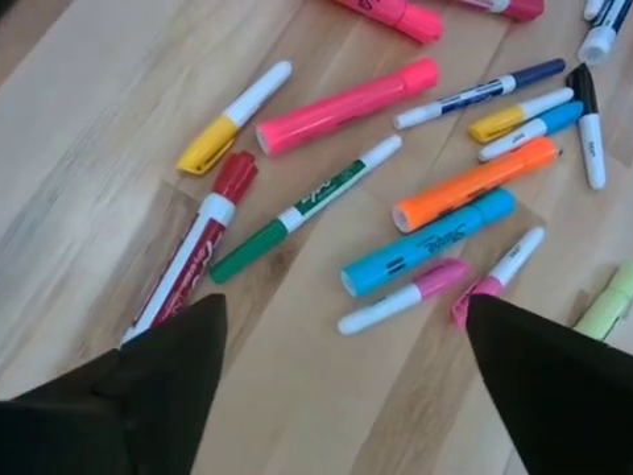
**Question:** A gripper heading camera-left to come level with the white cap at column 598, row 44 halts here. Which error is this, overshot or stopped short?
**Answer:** overshot

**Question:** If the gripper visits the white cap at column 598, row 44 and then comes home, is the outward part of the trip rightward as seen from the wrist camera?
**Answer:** yes

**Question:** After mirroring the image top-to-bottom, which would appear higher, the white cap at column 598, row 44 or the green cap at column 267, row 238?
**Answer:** the green cap

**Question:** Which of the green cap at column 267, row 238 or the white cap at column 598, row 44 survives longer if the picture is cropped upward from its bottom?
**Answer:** the white cap

